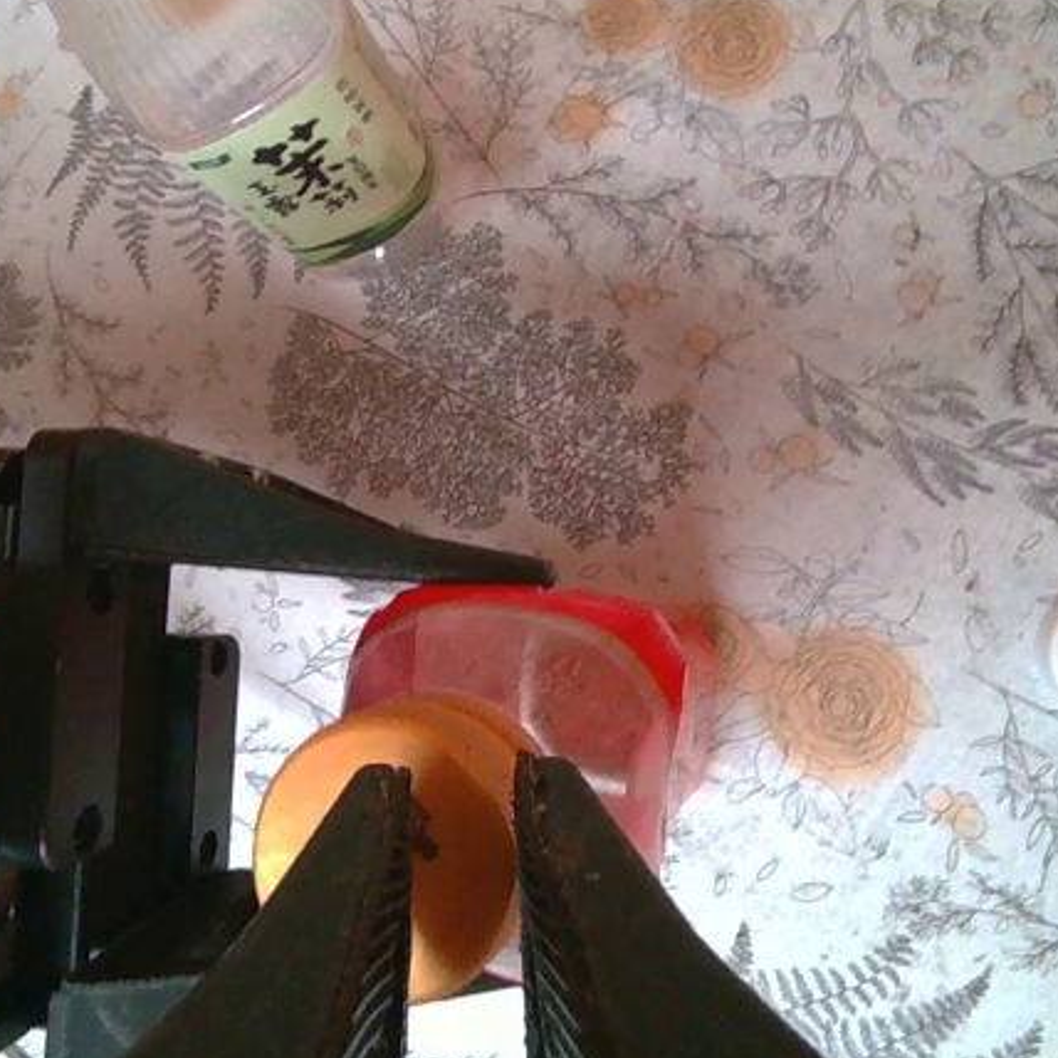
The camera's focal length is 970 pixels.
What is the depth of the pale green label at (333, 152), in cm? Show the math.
True span ≈ 5.3 cm
Endpoints: (255, 219), (399, 98)
Span in pixels = sqrt((399 - 255)^2 + (219 - 98)^2) = 188 px
Depth = focal length * true span / span in pixels = 970 * 5.3 / 188 = 27.3 cm
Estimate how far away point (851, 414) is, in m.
0.30
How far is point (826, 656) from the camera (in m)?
0.29
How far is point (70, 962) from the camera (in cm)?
16.5
